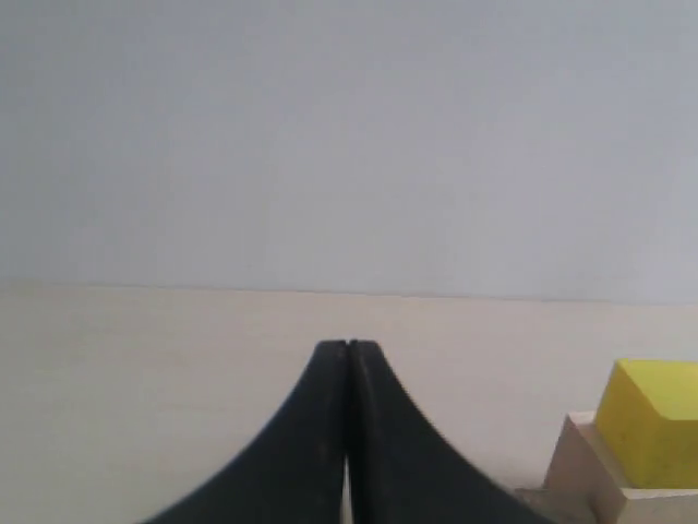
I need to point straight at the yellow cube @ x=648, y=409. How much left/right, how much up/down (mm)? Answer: 195 mm right, then 157 mm down
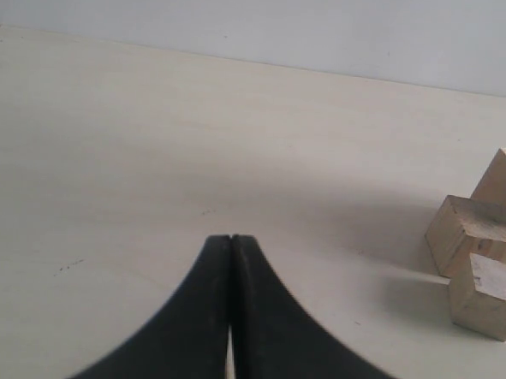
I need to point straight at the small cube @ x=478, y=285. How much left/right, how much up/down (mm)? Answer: 172 mm right, then 118 mm down
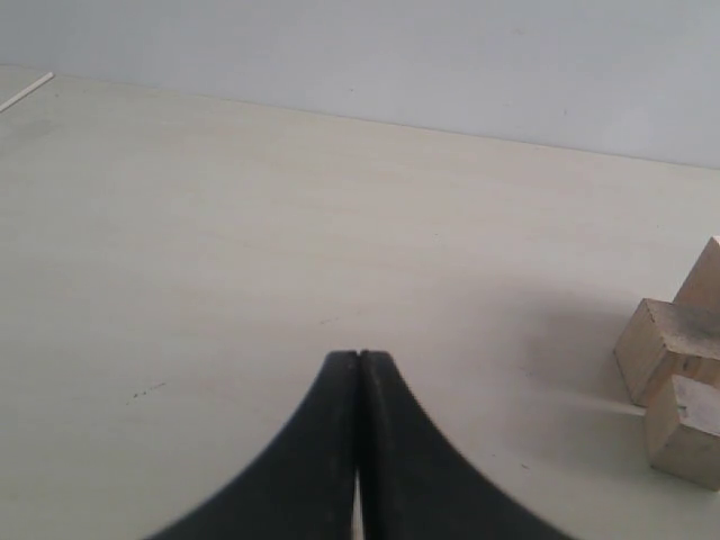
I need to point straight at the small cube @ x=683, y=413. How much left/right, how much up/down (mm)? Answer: 173 mm right, then 118 mm down
